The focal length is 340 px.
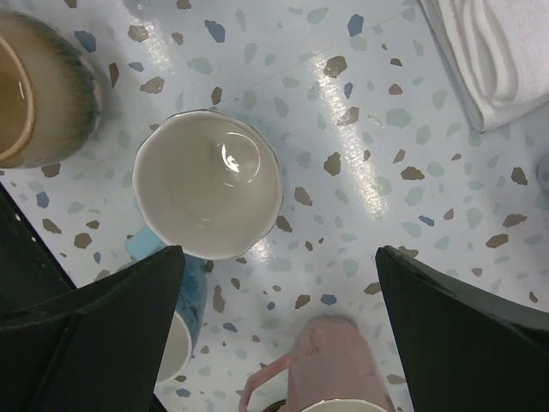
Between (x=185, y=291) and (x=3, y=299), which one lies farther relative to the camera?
(x=3, y=299)

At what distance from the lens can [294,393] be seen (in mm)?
253

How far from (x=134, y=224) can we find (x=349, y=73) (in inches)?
9.03

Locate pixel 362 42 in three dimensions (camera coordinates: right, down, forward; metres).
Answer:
(0.063, -0.130, 0.259)

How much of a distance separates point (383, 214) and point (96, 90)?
9.81 inches

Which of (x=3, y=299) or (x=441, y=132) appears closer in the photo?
(x=441, y=132)

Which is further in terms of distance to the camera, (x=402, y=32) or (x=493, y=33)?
(x=402, y=32)

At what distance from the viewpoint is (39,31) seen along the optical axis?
20.5cm

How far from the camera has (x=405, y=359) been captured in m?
0.115

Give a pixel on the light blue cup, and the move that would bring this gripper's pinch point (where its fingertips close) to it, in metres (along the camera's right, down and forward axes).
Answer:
[194, 293], offset (-0.063, 0.043, 0.100)

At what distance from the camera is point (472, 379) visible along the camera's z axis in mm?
74

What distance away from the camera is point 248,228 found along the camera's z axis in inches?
7.84

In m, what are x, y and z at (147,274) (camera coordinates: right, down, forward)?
(-0.044, 0.021, 0.110)

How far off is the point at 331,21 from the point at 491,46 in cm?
11.3

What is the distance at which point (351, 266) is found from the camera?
0.319 metres

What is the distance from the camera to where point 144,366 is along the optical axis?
108mm

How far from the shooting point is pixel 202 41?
261 millimetres

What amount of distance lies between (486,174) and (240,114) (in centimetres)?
21.7
